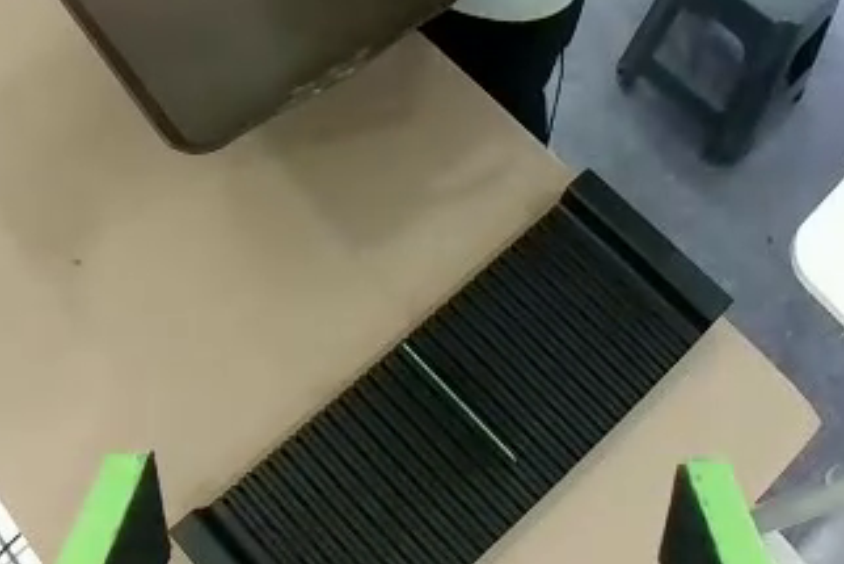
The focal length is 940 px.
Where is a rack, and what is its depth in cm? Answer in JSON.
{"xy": [425, 468], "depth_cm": 74.8}
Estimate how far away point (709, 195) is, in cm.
187.1
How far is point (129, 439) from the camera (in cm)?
77.5
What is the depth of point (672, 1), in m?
1.741
